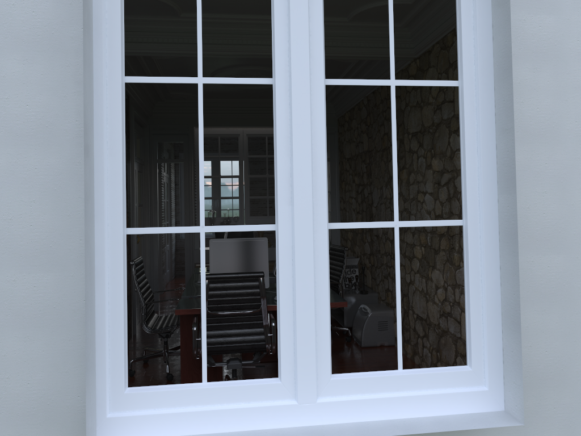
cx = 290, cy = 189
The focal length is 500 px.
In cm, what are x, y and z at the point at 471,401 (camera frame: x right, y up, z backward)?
(69, -80, -191)

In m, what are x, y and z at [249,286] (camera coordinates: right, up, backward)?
(-0.28, -0.68, -3.53)

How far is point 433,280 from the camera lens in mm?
4198

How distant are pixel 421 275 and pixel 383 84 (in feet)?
9.55

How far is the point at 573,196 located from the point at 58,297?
6.92 feet

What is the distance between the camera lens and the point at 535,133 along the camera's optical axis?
2120mm

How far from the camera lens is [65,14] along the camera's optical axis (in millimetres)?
1891

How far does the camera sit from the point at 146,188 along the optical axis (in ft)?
23.3

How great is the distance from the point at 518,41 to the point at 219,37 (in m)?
2.69

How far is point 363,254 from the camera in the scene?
636 cm

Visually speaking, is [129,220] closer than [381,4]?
No

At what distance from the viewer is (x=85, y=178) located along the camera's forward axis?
165cm

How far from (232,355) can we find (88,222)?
3.69m

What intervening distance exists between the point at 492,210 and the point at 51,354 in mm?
1744

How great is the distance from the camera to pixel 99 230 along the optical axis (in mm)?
1750

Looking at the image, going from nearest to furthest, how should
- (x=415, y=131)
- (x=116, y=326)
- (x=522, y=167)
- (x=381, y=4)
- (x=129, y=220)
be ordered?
(x=116, y=326) → (x=522, y=167) → (x=381, y=4) → (x=415, y=131) → (x=129, y=220)

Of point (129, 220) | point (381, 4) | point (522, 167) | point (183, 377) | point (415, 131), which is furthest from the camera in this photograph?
point (129, 220)

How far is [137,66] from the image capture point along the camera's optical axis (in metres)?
5.37

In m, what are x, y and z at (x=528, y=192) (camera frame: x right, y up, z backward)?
(1.00, -0.01, -2.11)

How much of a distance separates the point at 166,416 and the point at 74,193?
0.87 m

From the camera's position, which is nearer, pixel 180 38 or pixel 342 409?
pixel 342 409

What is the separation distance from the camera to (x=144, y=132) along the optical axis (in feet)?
23.4

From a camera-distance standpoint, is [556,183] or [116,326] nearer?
[116,326]
